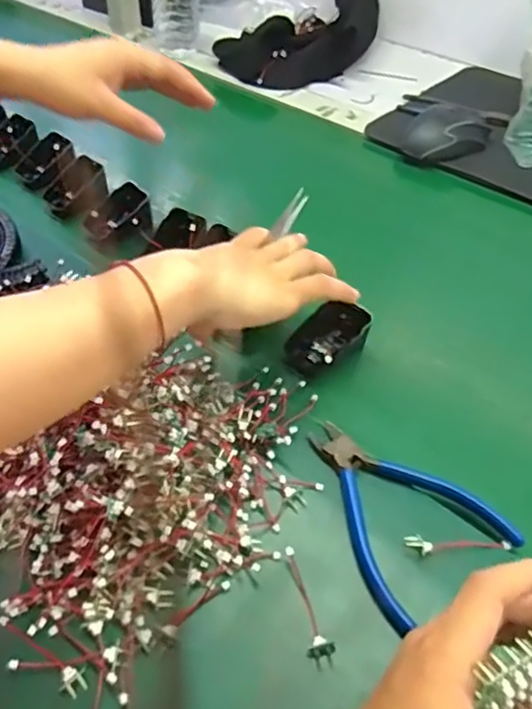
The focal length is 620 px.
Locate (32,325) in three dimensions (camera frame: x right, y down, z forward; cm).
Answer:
(-11.9, -1.5, 30.7)

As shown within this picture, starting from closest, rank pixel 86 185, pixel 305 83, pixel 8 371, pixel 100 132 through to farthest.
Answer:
pixel 8 371
pixel 86 185
pixel 305 83
pixel 100 132

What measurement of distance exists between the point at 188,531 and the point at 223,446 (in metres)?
0.064

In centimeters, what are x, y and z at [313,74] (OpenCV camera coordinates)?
(6.8, -41.2, 89.4)

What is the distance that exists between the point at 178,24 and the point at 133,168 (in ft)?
0.858

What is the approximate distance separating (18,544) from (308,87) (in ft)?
2.411

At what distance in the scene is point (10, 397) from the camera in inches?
11.79

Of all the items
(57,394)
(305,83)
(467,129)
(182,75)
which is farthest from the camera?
(305,83)

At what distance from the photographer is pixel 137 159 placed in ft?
3.543

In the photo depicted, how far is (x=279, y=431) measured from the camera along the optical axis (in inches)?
17.63

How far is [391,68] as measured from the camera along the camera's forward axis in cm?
93.1

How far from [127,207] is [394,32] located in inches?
27.51

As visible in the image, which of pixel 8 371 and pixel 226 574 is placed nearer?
pixel 8 371

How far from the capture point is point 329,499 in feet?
1.394

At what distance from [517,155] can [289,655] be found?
2.057 feet

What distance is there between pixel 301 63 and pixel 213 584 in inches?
30.40

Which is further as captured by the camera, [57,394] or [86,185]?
[86,185]

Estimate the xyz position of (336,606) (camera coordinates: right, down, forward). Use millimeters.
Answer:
(41, 150, 380)

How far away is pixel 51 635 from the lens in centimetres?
36.7

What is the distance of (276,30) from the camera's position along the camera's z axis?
897 millimetres

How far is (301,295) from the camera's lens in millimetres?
432

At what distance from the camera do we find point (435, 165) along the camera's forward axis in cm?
74.3

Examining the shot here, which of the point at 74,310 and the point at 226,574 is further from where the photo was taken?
the point at 226,574
